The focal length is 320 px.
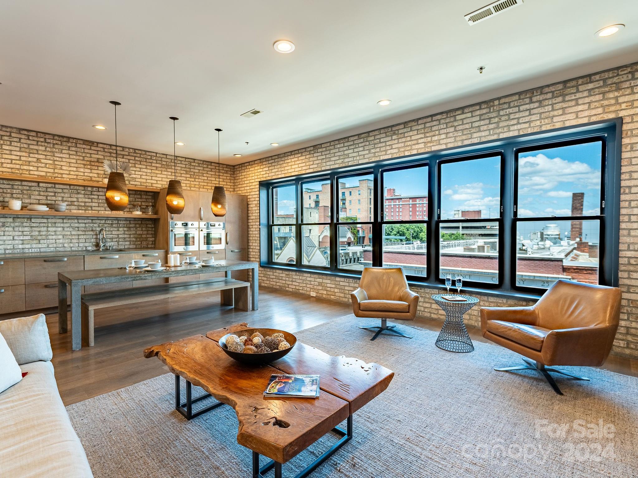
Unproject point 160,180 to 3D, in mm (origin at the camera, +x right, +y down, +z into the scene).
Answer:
(-3426, -1263, 6953)

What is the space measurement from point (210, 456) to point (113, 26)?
324cm

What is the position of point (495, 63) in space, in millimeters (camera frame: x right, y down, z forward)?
(1795, -1782, 3270)

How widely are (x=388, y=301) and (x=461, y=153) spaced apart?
238 cm

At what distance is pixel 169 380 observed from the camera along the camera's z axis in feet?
9.11

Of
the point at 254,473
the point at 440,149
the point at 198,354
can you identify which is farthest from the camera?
the point at 440,149

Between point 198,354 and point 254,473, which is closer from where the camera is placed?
point 254,473

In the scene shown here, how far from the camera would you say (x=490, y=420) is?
219cm

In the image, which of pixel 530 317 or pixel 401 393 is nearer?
pixel 401 393

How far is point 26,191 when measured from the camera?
17.6 feet

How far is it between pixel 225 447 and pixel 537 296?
379 centimetres

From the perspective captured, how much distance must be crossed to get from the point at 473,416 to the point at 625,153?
309cm

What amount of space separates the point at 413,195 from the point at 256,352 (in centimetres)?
389

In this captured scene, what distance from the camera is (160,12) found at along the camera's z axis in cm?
245

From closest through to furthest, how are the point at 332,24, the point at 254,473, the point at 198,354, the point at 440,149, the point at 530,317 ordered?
the point at 254,473, the point at 198,354, the point at 332,24, the point at 530,317, the point at 440,149

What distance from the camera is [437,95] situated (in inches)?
159

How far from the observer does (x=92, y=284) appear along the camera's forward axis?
3734 millimetres

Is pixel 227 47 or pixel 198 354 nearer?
pixel 198 354

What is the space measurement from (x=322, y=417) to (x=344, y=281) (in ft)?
14.2

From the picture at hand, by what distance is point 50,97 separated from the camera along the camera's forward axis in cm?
399

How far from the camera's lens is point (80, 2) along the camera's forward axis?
2.33 m

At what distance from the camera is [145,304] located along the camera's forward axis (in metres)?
5.62

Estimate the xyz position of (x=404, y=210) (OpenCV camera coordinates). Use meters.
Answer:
(1.38, -0.45, 5.16)
